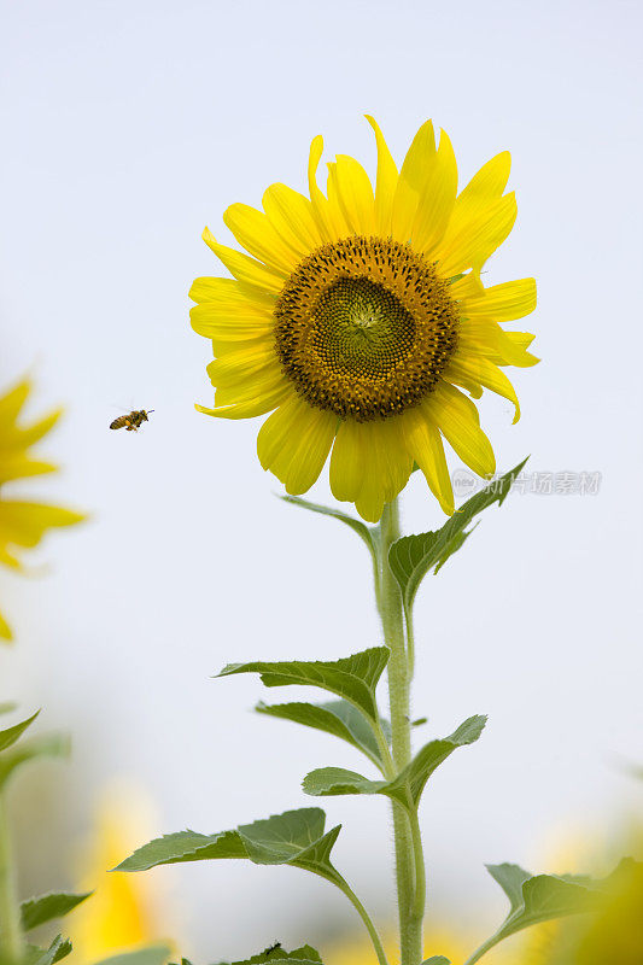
**From where this photo was taken, how far away is the green leaf at pixel (250, 843)?**
55.6 cm.

**Give your best guess for how wide the flower disc florets at pixel (366, 328) is.**
6.1 cm.

**what length is the yellow petal at pixel (411, 182)**
4.1 cm.

**In this image, is the sunflower at pixel (367, 320) narrower than 18 cm? Answer yes or no.**
Yes.

**In this picture, how far from the camera is the yellow petal at pixel (411, 182)?**
57.7 cm.

